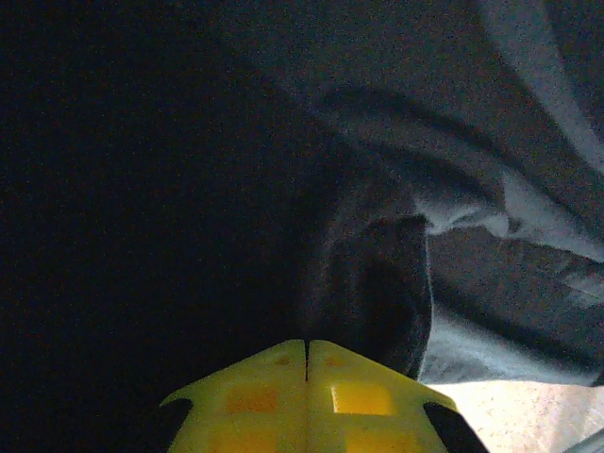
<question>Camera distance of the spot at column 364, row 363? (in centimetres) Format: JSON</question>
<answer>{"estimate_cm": 7.7}</answer>
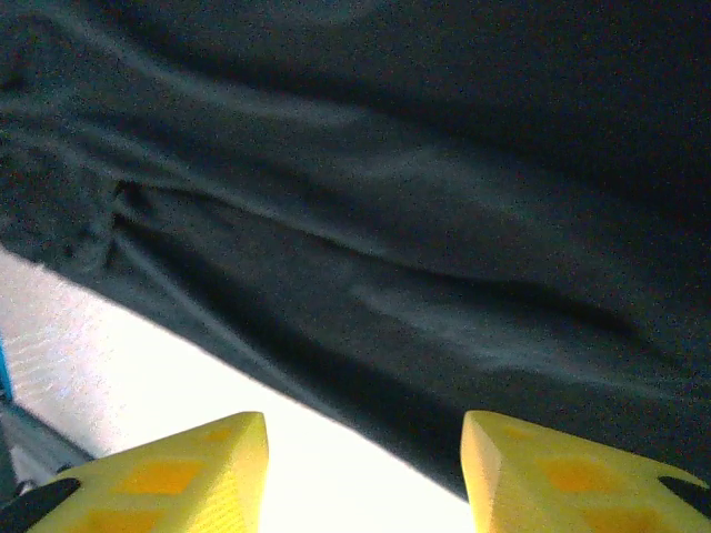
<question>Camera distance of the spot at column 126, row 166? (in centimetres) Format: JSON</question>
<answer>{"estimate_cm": 28.5}</answer>
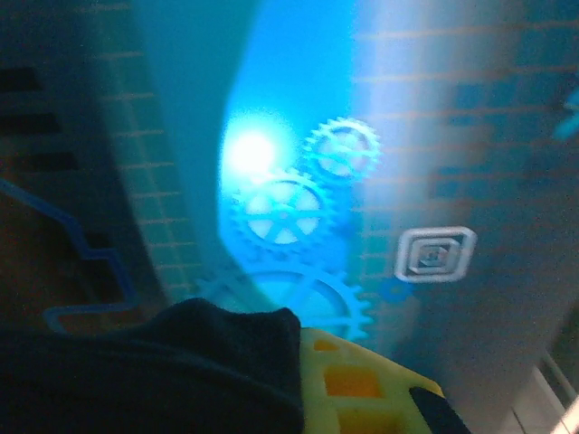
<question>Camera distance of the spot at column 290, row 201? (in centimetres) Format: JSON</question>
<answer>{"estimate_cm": 41.6}</answer>
